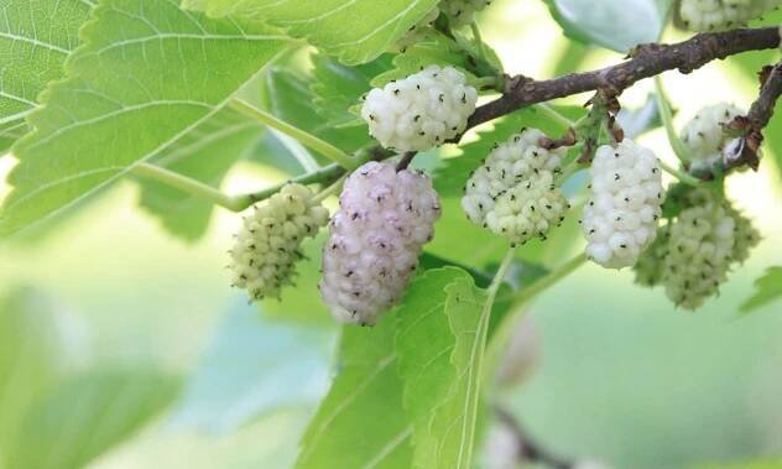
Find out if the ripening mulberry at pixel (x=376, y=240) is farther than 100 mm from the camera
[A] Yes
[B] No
[A] Yes

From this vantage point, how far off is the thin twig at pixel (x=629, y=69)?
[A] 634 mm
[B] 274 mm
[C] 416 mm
[B] 274 mm

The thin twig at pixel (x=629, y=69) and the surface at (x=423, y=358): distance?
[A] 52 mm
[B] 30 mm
[A] 52 mm

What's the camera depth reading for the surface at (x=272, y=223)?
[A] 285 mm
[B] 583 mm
[A] 285 mm

